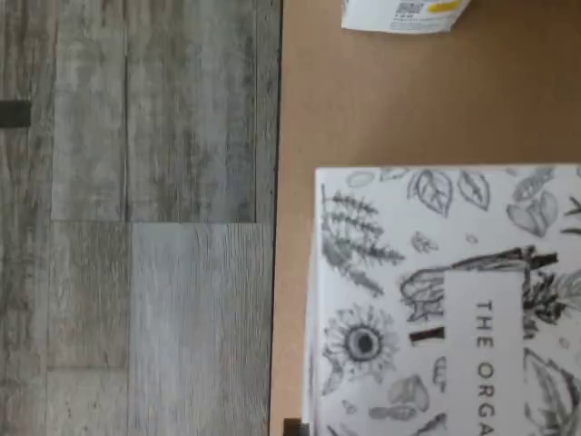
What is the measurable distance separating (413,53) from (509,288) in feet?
0.703

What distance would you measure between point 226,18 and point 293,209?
0.523 feet

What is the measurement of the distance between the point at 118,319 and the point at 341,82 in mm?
210

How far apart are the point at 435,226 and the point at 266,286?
265 mm

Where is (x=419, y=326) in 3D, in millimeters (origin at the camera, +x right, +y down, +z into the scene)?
(23, 19, 105)

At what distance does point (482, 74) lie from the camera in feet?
0.953

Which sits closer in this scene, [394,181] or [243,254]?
[394,181]

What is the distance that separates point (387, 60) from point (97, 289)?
23.2 cm

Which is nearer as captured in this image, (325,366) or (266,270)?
(325,366)

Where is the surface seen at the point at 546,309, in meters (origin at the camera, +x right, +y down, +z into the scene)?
(0.047, 0.015, 0.105)

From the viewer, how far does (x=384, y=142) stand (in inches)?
11.45

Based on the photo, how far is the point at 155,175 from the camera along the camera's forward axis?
366 mm

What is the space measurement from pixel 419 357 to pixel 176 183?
287 mm

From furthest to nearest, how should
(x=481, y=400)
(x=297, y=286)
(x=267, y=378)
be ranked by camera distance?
1. (x=267, y=378)
2. (x=297, y=286)
3. (x=481, y=400)

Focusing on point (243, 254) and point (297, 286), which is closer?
point (297, 286)

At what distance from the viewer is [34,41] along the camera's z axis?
0.370 m

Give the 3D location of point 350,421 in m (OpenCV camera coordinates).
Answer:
(0.010, 0.037, 0.105)

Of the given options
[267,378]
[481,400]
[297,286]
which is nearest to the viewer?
[481,400]

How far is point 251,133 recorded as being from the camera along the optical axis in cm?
36.7

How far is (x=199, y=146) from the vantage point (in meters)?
0.367

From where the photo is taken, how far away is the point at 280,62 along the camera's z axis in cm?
30.0

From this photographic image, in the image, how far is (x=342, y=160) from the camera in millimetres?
291

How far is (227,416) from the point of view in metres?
0.360
